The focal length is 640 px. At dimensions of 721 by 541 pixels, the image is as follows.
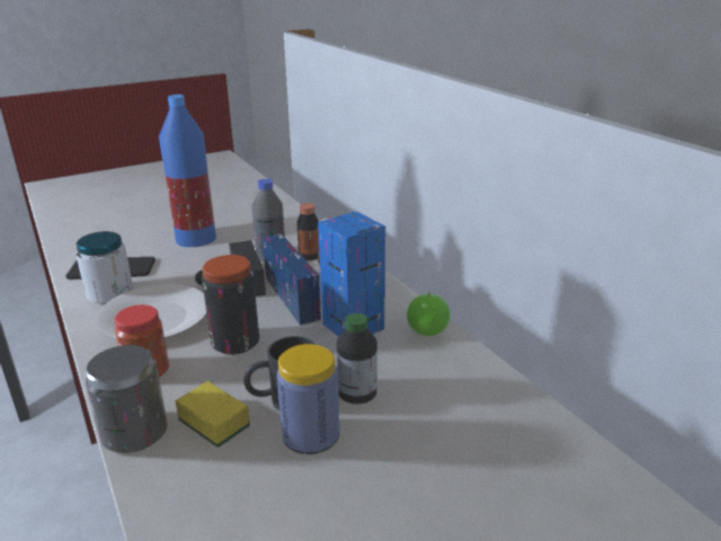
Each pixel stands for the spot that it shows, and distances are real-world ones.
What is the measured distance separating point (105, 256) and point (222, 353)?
0.29 m

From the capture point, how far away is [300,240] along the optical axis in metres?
1.30

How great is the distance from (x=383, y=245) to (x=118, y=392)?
17.41 inches

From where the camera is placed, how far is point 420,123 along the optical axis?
4.666 feet

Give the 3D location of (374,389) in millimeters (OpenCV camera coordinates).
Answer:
(20, 170, 916)

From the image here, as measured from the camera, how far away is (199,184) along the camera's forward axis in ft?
4.34

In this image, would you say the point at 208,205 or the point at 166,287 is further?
the point at 208,205

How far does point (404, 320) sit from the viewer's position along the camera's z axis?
3.630 feet

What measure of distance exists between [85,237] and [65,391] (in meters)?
1.51

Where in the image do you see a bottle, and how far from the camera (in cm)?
(187, 177), 130.4 cm

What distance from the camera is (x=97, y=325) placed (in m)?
1.07

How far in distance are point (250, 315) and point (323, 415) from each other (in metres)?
0.27

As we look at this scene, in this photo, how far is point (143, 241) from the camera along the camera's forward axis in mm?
1404

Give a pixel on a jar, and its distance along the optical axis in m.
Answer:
(104, 266), 1.129 m

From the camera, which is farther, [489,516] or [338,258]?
[338,258]

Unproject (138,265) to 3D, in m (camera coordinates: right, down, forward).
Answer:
(-0.447, -0.010, 1.285)

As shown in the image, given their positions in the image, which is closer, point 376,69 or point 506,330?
point 506,330

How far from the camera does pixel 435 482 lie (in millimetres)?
779

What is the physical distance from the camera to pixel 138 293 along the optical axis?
3.833ft
